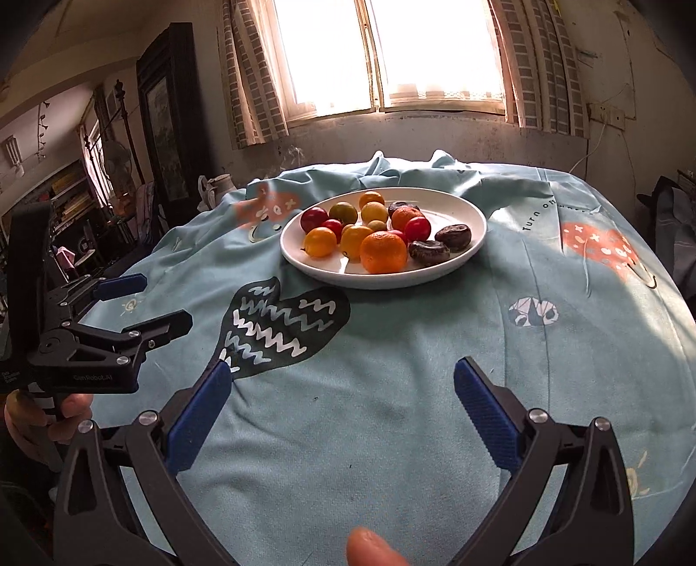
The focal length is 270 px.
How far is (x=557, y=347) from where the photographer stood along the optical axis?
155mm

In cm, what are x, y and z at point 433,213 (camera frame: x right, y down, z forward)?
(13.1, -10.4, 37.1)

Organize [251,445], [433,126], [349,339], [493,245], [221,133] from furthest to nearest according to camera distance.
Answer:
[221,133], [433,126], [493,245], [349,339], [251,445]

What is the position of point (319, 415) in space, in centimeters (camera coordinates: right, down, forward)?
(-1.8, 9.0, 16.8)

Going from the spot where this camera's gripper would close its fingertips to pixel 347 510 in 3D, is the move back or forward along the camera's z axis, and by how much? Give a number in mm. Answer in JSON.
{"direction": "back", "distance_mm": 20}

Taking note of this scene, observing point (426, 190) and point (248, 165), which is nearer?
point (426, 190)

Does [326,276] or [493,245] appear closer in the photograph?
[326,276]

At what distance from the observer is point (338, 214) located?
1.159 ft

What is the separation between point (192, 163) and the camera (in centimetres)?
131.5

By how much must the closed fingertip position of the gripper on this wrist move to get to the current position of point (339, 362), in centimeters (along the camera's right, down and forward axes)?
(-0.5, 2.5, 7.4)

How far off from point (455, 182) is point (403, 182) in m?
0.092

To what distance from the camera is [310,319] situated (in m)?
0.246

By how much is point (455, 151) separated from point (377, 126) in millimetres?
351

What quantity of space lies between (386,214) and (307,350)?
0.707 feet

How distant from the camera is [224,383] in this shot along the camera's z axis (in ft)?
0.330

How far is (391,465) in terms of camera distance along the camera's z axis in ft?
0.419

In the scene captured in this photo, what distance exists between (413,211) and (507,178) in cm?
21.0

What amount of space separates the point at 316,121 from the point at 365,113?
262 millimetres

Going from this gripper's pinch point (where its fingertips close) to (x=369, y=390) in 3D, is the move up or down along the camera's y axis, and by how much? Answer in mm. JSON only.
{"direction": "down", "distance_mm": 38}

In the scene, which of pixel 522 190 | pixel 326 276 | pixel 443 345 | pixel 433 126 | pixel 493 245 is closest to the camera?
pixel 443 345

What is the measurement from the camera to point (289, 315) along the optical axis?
0.840 ft

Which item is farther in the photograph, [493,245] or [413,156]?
[413,156]

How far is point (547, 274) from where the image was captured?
21.0cm

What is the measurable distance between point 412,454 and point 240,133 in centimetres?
132.4

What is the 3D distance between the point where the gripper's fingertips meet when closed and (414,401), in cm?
6.7

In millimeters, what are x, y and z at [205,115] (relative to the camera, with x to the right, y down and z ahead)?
(-884, -1065, 1277)

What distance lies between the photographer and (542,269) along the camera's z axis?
21.7 centimetres
